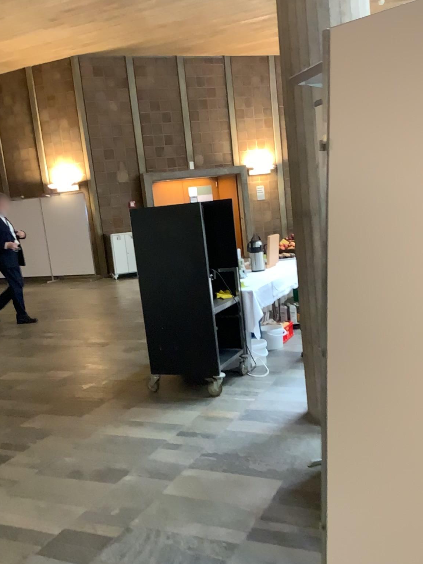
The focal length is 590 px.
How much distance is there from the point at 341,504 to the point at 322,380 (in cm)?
200

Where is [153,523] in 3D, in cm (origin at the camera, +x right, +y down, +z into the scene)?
(-28, 118, 283)

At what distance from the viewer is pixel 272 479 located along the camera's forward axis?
3.15 m

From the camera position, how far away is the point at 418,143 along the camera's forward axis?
1271 mm

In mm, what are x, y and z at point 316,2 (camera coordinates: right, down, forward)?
(577, -1533, 3277)

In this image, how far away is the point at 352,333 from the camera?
5.23ft

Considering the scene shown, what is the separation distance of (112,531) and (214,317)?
90.6 inches

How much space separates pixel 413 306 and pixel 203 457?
244 centimetres

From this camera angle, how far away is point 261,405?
14.2ft

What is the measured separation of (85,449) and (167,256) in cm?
156

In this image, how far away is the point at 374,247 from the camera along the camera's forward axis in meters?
1.45

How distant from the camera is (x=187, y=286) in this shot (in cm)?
451

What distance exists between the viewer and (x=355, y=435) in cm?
164

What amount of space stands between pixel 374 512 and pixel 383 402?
339 millimetres

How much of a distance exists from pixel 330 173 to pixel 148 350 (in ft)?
11.4

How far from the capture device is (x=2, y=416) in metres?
4.59

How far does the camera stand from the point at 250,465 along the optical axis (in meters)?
3.33

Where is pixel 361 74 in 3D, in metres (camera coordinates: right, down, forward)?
(0.36, -0.50, 1.43)
